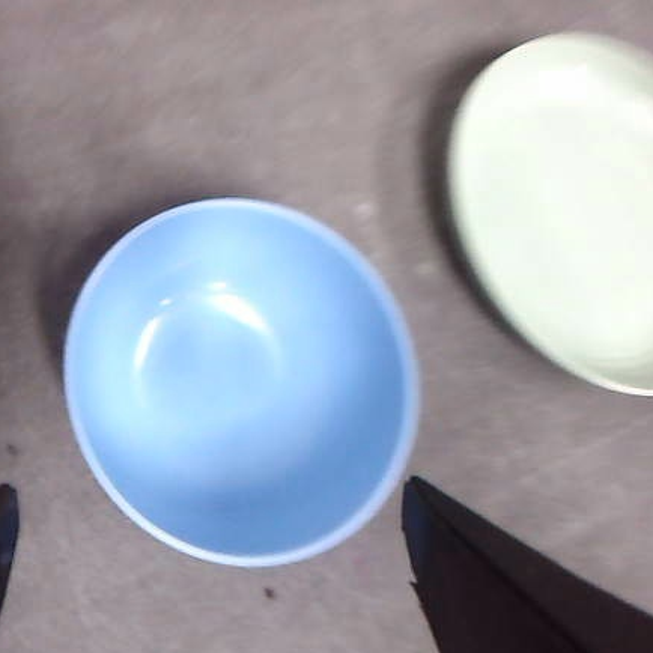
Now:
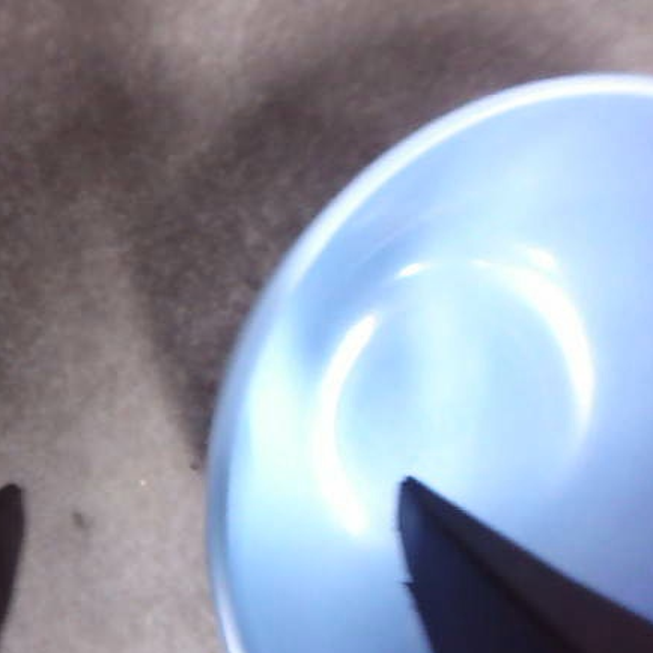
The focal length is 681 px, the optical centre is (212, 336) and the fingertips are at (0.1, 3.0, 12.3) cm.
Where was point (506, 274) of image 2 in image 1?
[223, 299]
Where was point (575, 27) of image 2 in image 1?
[261, 190]
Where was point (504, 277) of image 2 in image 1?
[223, 301]
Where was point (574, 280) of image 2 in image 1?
[259, 304]
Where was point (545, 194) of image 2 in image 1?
[233, 260]
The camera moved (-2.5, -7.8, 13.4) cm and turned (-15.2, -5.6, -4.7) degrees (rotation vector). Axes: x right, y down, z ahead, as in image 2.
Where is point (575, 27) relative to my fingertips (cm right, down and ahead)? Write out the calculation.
Same point in image 1: (261, 190)
Lens distortion: small
With the camera's turn undone = (261, 190) rotated by (15.2, 5.6, 4.7) degrees = (359, -11)
Parallax in x = 359 − 575 = -216 px
Pixels from centre = 359 − 212 = 147 px
Depth = (focal length × move right − pixels from centre × move ahead) ÷ parallax = (681 × (-2.5) − 147 × 13.4) ÷ (-216) = (-1702.5 − 1969.8) ÷ (-216) = -3672.3 ÷ (-216) = 17.0 cm
Right of the camera = (x − centre x) × depth ÷ focal length = (575 − 212) × 17.0 ÷ 681 = 9.1 cm
Down from the camera = (y − centre y) × depth ÷ focal length = (27 − 336) × 17.0 ÷ 681 = -7.7 cm
From the fingertips = (right, down, depth) − fingertips = (9.1, -7.7, 17.0) − (0.1, 3.0, 12.3) = (9.0, -10.7, 4.7) cm
Would the fingertips close on that exact spot? no
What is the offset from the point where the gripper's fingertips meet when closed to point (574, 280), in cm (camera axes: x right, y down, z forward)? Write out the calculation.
Same point in image 1: (259, 304)
Lens distortion: small
With the camera's turn undone = (259, 304) rotated by (15.2, 5.6, 4.7) degrees = (341, 122)
Parallax in x = 341 − 574 = -233 px
Pixels from centre = 341 − 212 = 129 px
Depth = (focal length × move right − pixels from centre × move ahead) ÷ parallax = (681 × (-2.5) − 129 × 13.4) ÷ (-233) = (-1702.5 − 1728.6) ÷ (-233) = -3431.1 ÷ (-233) = 14.7 cm
Right of the camera = (x − centre x) × depth ÷ focal length = (574 − 212) × 14.7 ÷ 681 = 7.8 cm
Down from the camera = (y − centre y) × depth ÷ focal length = (280 − 336) × 14.7 ÷ 681 = -1.2 cm
From the fingertips = (right, down, depth) − fingertips = (7.8, -1.2, 14.7) − (0.1, 3.0, 12.3) = (7.7, -4.2, 2.4) cm
Would the fingertips close on that exact spot? no
